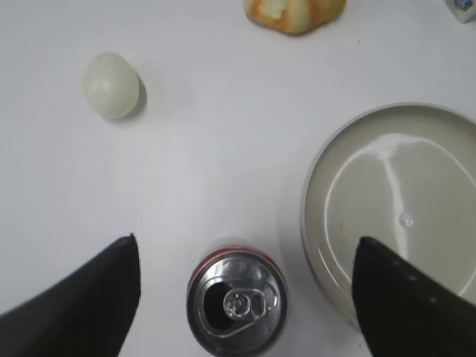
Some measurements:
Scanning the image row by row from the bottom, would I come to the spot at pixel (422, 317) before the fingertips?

yes

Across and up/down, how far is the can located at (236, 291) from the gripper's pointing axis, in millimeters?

left 3 mm and down 57 mm

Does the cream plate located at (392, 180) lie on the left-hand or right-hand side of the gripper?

right

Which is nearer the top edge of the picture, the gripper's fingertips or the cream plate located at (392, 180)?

the cream plate located at (392, 180)

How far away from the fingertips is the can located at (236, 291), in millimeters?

78 mm

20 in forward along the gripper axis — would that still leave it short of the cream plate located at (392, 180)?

no

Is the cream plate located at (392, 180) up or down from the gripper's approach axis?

down

